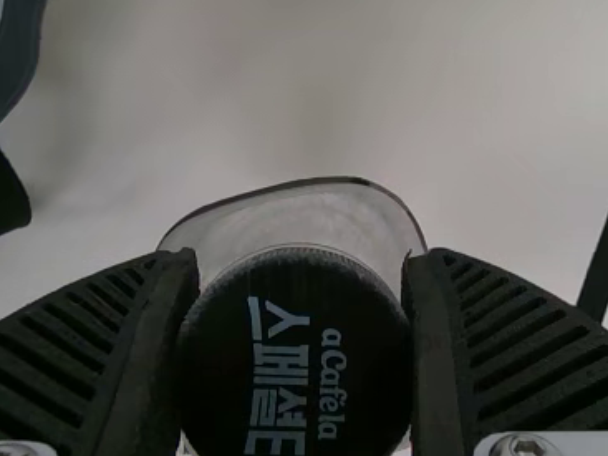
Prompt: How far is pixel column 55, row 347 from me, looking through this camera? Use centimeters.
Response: Approximately 9.0cm.

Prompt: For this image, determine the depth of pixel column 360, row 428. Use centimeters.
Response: Somewhere near 10.0cm.

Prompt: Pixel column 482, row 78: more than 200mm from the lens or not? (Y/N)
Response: Y

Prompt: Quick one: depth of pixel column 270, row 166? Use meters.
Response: It's about 0.384m away.

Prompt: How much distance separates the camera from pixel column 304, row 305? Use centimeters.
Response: 9.8cm, roughly.

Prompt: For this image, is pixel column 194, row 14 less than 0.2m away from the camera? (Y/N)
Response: N

